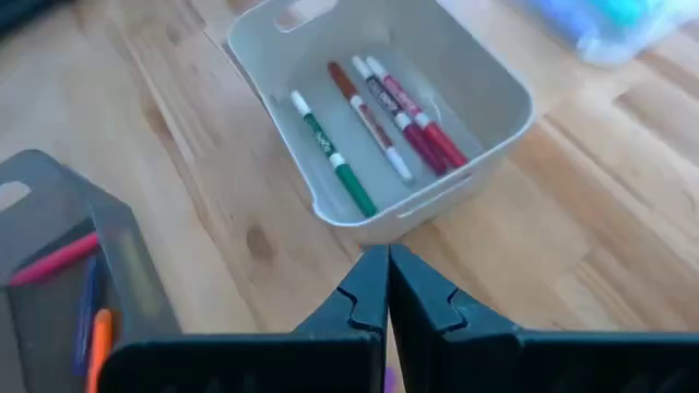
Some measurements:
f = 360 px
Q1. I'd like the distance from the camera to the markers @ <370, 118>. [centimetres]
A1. 29.5 cm

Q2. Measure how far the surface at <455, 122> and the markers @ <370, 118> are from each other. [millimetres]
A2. 69 mm

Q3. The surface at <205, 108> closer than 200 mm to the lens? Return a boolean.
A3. false

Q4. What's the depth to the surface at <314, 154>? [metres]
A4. 0.294 m

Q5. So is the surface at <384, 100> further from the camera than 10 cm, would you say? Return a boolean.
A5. true

